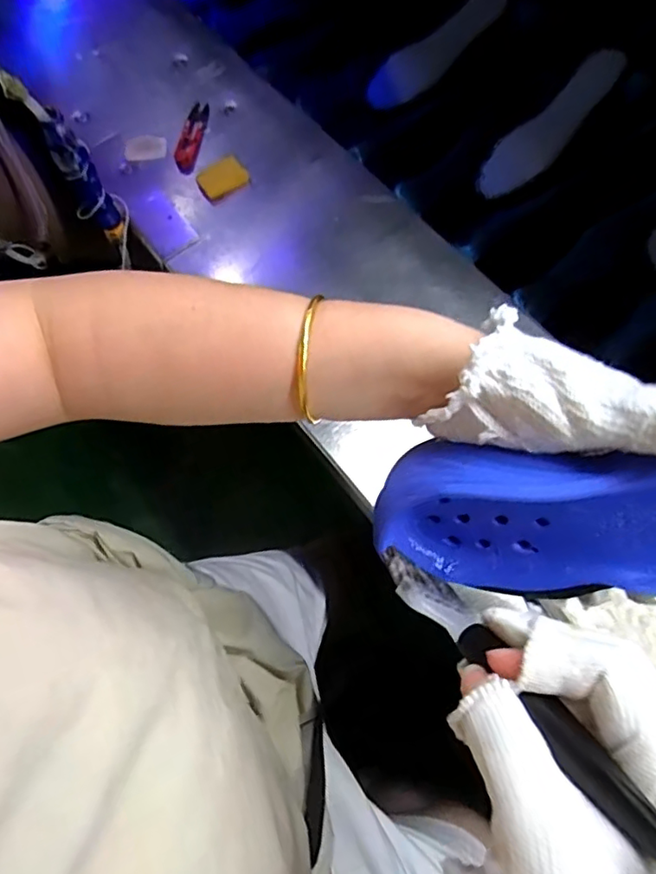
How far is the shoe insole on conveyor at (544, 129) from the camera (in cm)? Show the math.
Edges: (480, 194), (626, 58)
Actual size across the view ≈ 22.5 cm
Size in the image = √((626 − 480)² + (194 − 58)²) = 200 px
Focal length ≈ 580 px
Distance from the camera = focal length × actual size ÷ size in the image = 580 × 22.5 ÷ 200 = 65.2 cm
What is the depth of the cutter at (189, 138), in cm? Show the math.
Edges: (205, 103), (183, 174)
Actual size across the view ≈ 8.5 cm
Size in the image = √((205 − 183)² + (174 − 103)²) = 74 px
Distance from the camera = focal length × actual size ÷ size in the image = 580 × 8.5 ÷ 74 = 66.6 cm
